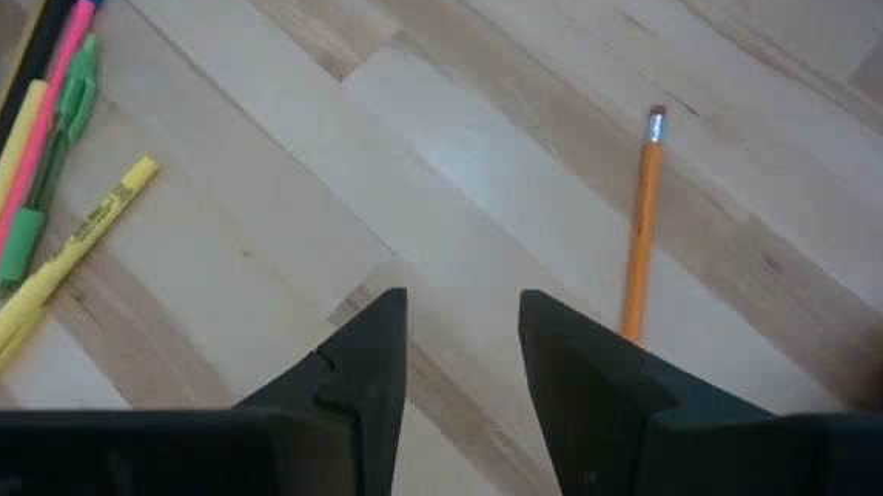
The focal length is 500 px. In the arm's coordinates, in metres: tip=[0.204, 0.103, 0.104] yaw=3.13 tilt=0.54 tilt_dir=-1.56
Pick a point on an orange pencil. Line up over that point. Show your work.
Orange pencil: at (640, 227)
Going straight down, the gripper lands at: (444, 309)
Offset right in the image: about 0.095 m
Offset up in the image: about 0.038 m
Image right, in the arm's axes = (cos(yaw), sin(yaw)) = (cos(3.13), sin(3.13)) = (-1.000, 0.012)
Image up, in the arm's axes = (-sin(yaw), cos(yaw)) = (-0.012, -1.000)
Move = offset right * image right + offset up * image up = 0.095 * (-1.000, 0.012) + 0.038 * (-0.012, -1.000) = (-0.095, -0.037) m
Goal = tip + move = (0.204, 0.103) + (-0.095, -0.037) = (0.109, 0.066) m
Length of the move = sqrt((-0.095)^2 + (-0.037)^2) = 0.102 m
Lined up to begin with (within 0.02 m)? 0.102 >= 0.02, so no
